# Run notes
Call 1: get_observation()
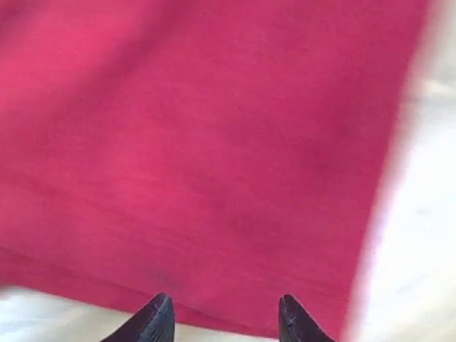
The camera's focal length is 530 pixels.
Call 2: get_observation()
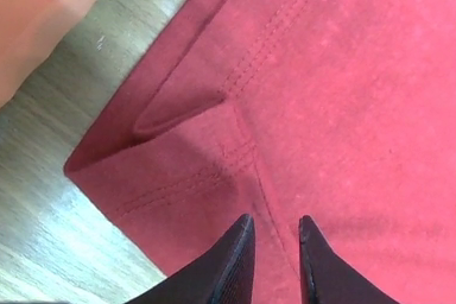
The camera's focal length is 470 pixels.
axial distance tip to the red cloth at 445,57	8.0 cm.
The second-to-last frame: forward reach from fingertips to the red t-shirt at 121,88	7.8 cm.
